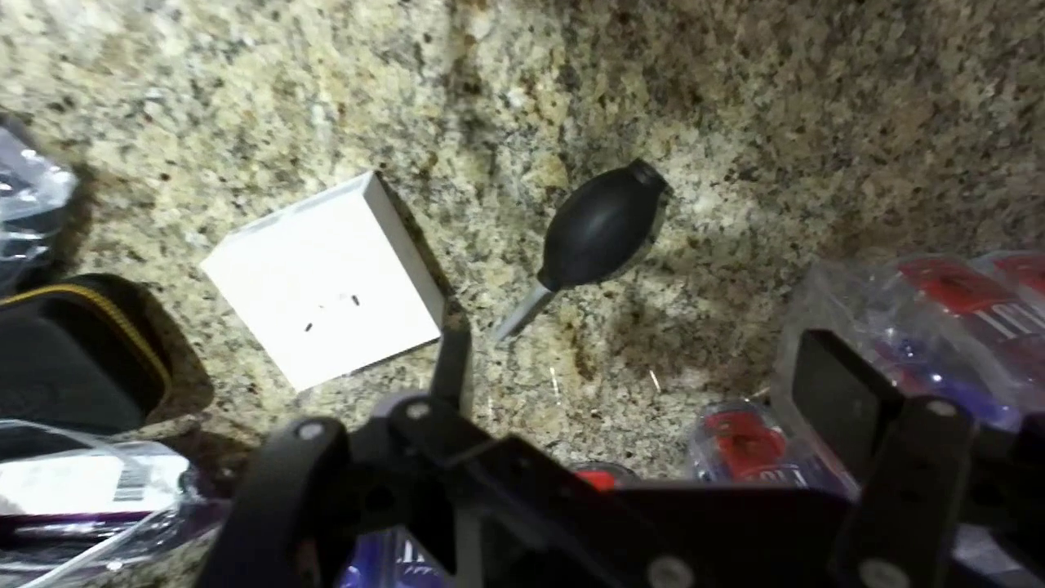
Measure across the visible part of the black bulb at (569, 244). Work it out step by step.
True size ~ 4.7 cm
Endpoints: (552, 220), (598, 283)
Size in pixels = sqrt((598 - 552)**2 + (283 - 220)**2) = 78 px
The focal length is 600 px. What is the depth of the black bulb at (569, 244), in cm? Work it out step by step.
Distance = focal length * true size / size in pixels = 600 * 4.7 / 78 = 36.2 cm
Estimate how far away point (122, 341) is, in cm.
35.7
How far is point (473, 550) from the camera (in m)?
0.098
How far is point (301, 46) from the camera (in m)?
0.325
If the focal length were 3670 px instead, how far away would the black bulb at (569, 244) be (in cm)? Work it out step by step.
Distance = focal length * true size / size in pixels = 3670 * 4.7 / 78 = 221.1 cm
